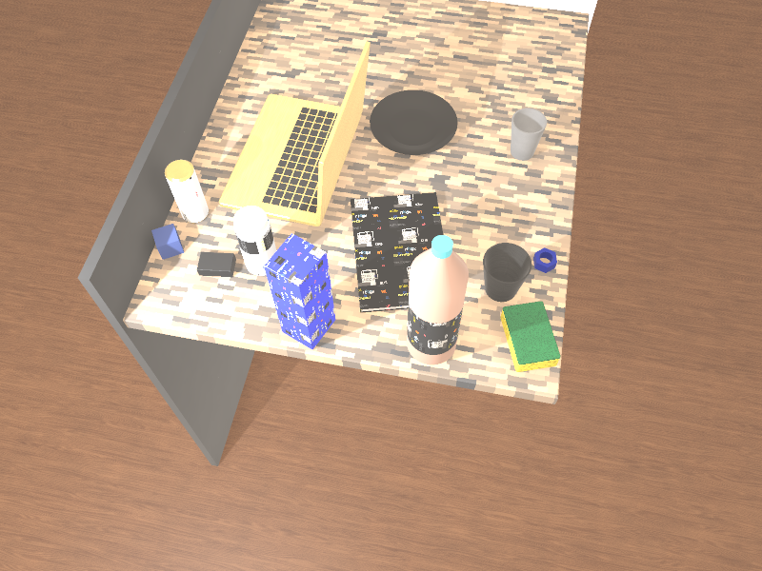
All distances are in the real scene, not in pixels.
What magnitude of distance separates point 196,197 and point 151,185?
0.271 feet

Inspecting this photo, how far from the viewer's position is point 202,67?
1474 mm

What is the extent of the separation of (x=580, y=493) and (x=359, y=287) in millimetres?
1060

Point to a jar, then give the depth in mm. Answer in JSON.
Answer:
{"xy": [254, 238], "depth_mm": 1244}

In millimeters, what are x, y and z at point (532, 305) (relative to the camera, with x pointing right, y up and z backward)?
(267, -36, -1272)

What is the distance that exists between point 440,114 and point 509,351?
0.563 m

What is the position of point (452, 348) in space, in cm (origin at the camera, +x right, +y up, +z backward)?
(12.3, -10.9, -123.9)

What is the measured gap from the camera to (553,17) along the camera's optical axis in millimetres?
1712

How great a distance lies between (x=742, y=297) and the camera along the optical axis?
2.306 meters

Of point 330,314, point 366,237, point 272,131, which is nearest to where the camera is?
point 330,314

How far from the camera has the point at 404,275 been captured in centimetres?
133.5

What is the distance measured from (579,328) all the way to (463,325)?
1.072 meters

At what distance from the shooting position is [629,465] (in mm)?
2033

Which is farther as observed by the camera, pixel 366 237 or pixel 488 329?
pixel 366 237

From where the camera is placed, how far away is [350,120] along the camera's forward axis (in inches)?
55.39

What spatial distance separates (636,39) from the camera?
2.922 m

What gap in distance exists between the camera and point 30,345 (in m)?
2.245

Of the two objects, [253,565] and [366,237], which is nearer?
[366,237]
